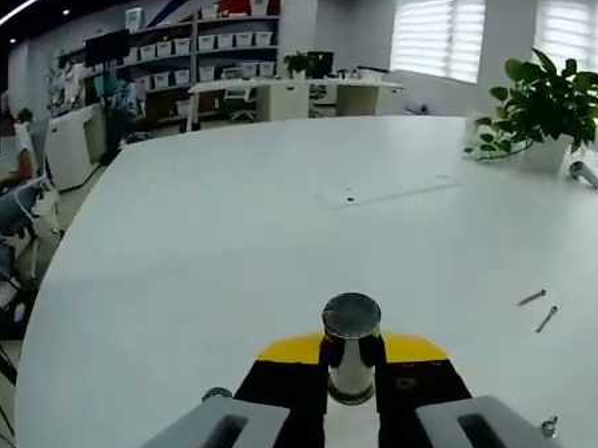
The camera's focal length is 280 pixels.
### Kindly provide the distance between the surface at x=535, y=186 and the surface at x=291, y=278. Give it in cm.
61.3

### I want to know how far the surface at x=375, y=218 is from the surface at x=518, y=80. Give it in cm.
70.5

### What is the distance between the camera and the surface at x=172, y=244 (cm)?
34.0

